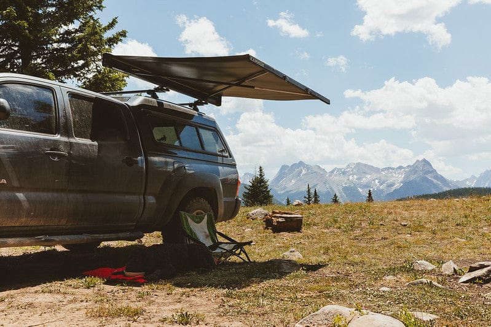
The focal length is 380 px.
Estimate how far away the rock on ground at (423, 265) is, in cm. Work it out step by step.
Edges: (412, 265), (435, 266)
Physical span ≈ 36.5 cm
Span in the image = √((435 − 412)² + (266 − 265)²) = 23 px
Depth = focal length × physical span / span in the image = 380 × 36.5 / 23 = 603.0 cm
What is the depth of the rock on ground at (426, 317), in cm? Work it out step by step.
Edges: (410, 312), (439, 317)
Physical span ≈ 25.5 cm
Span in the image = √((439 − 410)² + (317 − 312)²) = 29 px
Depth = focal length × physical span / span in the image = 380 × 25.5 / 29 = 334.1 cm
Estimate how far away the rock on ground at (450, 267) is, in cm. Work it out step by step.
Edges: (440, 269), (458, 269)
Physical span ≈ 26.4 cm
Span in the image = 458 − 440 = 18 px
Depth = focal length × physical span / span in the image = 380 × 26.4 / 18 = 557.3 cm
